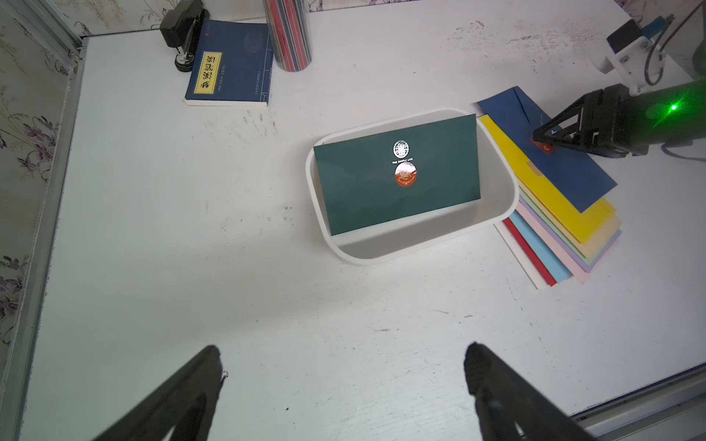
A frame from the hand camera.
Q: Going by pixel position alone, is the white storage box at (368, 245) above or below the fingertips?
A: Above.
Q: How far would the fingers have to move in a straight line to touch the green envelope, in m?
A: Around 0.245 meters.
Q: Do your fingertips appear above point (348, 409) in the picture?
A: Yes.
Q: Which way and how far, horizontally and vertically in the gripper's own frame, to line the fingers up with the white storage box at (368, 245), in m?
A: 0.026 meters to the right, 0.091 meters down.
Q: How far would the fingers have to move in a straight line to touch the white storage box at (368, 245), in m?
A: Around 0.234 meters.
